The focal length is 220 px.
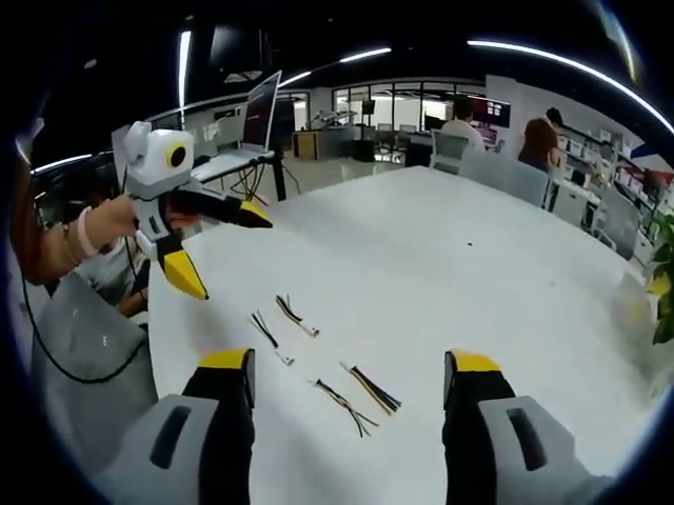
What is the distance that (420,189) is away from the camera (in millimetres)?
711

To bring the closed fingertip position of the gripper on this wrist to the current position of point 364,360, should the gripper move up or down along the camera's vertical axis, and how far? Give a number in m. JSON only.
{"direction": "down", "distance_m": 0.064}

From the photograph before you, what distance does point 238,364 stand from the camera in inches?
3.37

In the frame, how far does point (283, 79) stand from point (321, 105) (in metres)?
1.452

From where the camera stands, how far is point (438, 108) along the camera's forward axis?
161.85 inches

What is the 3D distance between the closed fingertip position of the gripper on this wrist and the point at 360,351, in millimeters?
127

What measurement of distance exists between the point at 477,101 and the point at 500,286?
3.373 metres

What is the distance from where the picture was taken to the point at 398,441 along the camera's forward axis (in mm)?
150

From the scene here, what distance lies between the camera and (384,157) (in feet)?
15.724

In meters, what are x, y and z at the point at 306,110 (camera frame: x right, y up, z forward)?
(-1.071, 4.231, 5.415)

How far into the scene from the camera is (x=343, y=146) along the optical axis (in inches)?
194.29

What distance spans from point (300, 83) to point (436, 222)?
683.0 cm

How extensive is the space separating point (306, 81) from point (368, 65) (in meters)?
1.871

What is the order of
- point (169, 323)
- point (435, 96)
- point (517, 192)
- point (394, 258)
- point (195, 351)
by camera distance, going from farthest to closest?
1. point (435, 96)
2. point (517, 192)
3. point (394, 258)
4. point (169, 323)
5. point (195, 351)

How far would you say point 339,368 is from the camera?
0.733 ft

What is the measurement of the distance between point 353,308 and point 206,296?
19.7cm

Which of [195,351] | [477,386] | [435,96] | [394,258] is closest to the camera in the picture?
[477,386]

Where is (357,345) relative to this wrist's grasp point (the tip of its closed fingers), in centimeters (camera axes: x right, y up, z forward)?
(0.5, -5.3, 12.1)

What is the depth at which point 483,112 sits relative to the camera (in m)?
2.197

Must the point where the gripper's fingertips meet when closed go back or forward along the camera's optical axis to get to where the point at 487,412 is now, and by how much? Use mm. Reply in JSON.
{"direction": "back", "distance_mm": 83}

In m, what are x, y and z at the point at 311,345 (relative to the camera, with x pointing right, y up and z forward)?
(-0.039, -0.109, 0.249)

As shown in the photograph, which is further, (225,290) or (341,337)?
(225,290)

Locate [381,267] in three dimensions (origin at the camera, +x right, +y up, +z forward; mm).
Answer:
(64, -21, 369)

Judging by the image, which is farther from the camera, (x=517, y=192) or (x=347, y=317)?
(x=517, y=192)

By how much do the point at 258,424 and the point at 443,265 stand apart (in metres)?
0.369

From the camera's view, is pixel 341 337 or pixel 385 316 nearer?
pixel 341 337

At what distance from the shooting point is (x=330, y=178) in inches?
137.74
